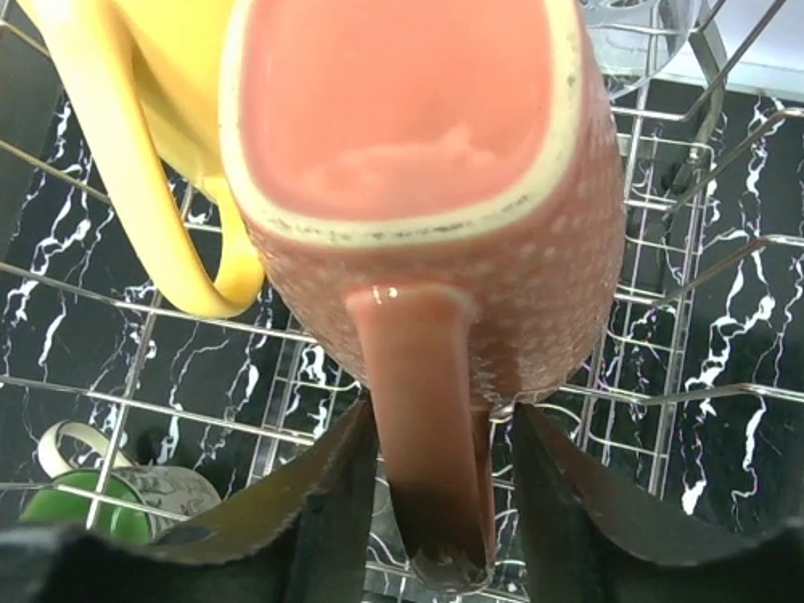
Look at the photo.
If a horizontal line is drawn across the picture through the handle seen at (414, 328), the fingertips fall below it.
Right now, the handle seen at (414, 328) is 3 inches from the gripper tips.
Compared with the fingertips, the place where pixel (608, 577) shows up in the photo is lower.
